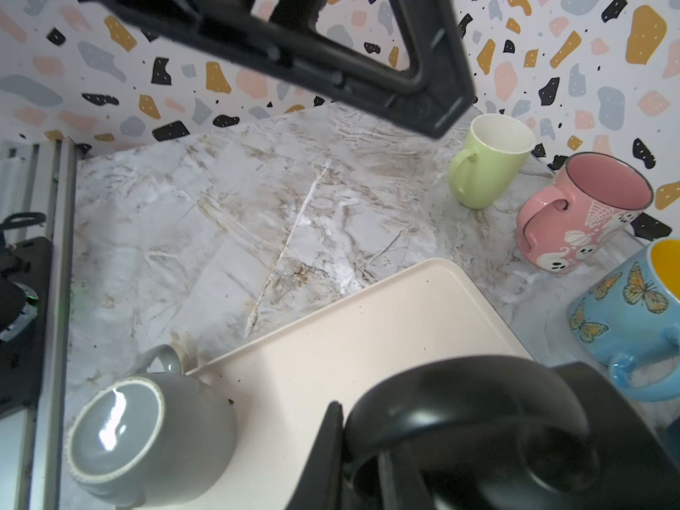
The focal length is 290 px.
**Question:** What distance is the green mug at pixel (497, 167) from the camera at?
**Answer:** Maybe 0.36 m.

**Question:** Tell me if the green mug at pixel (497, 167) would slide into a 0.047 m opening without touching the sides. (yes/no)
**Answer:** No.

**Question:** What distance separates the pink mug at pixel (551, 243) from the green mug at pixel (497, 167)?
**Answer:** Looks like 0.11 m.

